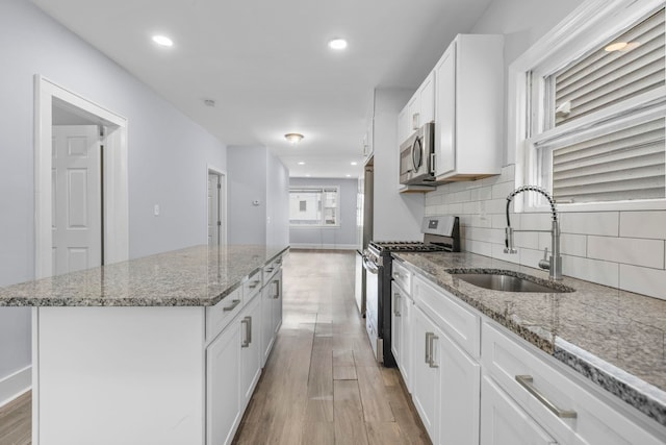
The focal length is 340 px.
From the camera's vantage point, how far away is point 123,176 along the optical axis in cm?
315

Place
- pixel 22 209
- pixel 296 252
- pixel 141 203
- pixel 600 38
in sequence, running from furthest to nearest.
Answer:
pixel 296 252
pixel 141 203
pixel 22 209
pixel 600 38

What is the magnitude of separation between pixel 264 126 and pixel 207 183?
1318mm

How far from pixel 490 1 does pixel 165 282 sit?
246 cm

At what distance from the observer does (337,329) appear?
11.0 feet

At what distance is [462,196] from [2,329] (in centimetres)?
315

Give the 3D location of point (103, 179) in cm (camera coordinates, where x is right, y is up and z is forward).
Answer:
(-213, 40, 311)

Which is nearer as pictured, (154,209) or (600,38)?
(600,38)

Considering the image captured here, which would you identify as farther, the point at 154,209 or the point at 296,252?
the point at 296,252

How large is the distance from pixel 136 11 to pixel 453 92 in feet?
7.07

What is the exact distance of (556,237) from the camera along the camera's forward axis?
4.53 ft

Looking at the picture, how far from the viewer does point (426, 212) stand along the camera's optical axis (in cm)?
335

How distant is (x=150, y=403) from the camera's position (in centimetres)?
117

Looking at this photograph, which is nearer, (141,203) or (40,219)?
(40,219)

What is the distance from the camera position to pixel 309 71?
3.13 meters

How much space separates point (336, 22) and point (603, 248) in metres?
2.10

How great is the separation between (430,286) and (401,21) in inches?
73.0

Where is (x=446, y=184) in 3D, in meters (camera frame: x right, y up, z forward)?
(0.95, 0.31, 2.81)

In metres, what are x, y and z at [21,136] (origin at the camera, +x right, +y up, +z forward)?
(-2.00, 0.56, 2.16)

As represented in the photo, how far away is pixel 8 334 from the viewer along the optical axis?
2.09 metres

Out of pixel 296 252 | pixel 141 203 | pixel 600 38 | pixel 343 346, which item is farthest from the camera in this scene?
pixel 296 252

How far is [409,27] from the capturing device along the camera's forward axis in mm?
2410

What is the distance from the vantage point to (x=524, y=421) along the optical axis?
32.4 inches
